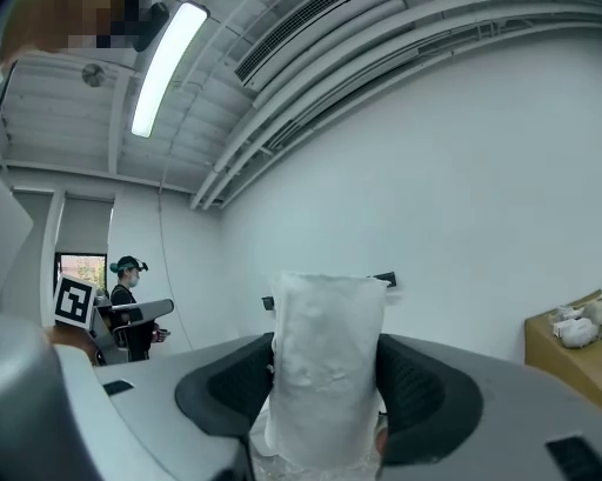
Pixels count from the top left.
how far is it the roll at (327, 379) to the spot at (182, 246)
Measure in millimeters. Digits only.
2795
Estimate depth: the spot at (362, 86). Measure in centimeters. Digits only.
127.0
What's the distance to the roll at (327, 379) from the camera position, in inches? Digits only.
3.0
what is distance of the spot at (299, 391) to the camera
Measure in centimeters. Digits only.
7.7
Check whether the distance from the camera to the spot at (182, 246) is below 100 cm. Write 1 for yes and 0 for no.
0
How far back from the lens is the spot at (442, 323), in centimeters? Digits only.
83.4
